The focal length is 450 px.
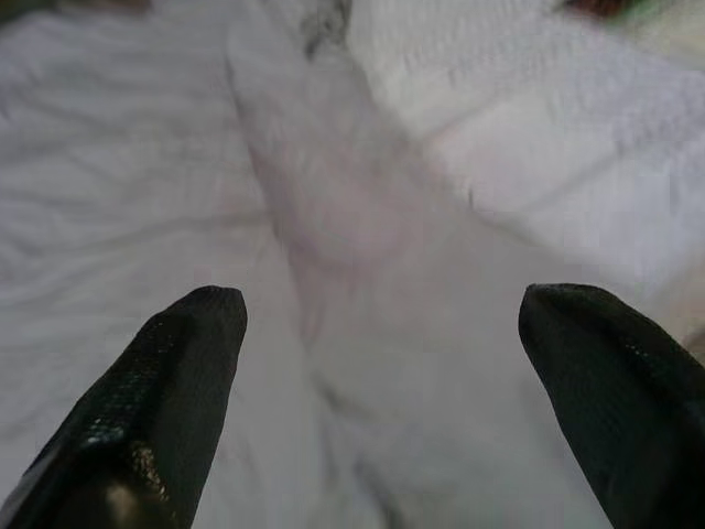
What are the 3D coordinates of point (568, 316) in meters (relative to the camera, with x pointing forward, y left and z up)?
(0.084, -0.040, -0.010)

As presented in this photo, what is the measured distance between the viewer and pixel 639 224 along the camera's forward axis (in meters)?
0.363

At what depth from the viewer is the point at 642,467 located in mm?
65

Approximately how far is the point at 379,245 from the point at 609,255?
0.183m

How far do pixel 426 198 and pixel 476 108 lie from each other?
0.584ft

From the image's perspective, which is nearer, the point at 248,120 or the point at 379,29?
the point at 248,120

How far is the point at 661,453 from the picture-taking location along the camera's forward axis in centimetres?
6.1

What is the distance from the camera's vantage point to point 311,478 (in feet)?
0.969

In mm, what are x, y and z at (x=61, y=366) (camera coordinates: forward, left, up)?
(396, 265, -91)

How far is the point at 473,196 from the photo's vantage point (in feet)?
1.356

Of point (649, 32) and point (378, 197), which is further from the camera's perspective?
point (649, 32)

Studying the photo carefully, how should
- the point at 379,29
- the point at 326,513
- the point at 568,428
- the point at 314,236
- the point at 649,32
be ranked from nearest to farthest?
the point at 568,428 < the point at 326,513 < the point at 314,236 < the point at 649,32 < the point at 379,29

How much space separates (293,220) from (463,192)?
0.160m

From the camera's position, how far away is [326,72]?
0.504 meters

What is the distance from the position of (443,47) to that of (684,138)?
297mm

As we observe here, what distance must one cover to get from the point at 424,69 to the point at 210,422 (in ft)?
1.805

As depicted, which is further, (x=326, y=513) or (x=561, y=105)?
(x=561, y=105)

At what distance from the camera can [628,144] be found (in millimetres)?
405

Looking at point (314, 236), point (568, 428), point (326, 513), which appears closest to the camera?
point (568, 428)

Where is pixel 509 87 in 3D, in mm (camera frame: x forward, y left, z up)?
(487, -167, 194)

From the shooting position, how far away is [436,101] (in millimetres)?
507

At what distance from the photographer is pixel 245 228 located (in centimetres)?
41.9

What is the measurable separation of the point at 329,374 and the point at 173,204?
0.276 m
